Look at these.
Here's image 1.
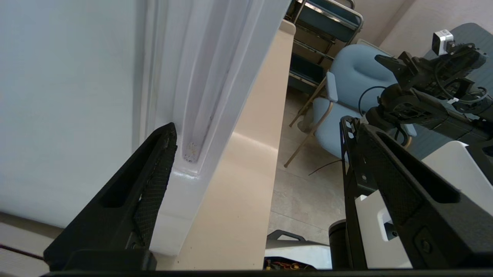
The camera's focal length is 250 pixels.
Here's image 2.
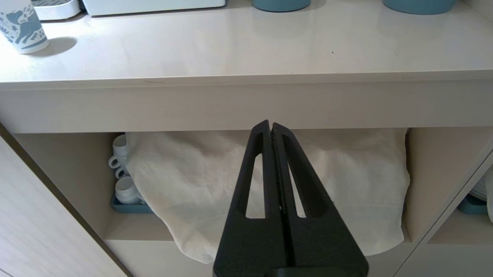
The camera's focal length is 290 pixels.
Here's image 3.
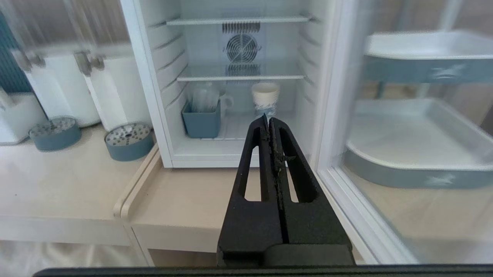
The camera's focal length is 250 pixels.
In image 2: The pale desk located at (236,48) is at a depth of 448 mm.
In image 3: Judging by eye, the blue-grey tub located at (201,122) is 604 mm from the camera.
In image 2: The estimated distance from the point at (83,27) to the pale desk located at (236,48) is 319 mm.
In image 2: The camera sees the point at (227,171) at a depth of 689 mm.
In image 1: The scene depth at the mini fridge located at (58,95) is 128 mm.
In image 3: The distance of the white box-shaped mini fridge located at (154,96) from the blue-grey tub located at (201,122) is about 132 mm.
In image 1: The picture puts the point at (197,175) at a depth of 161 mm.
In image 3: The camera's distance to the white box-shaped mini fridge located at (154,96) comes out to 510 mm.
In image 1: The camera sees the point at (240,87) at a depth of 111 mm.
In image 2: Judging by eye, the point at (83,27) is 547 mm from the camera.
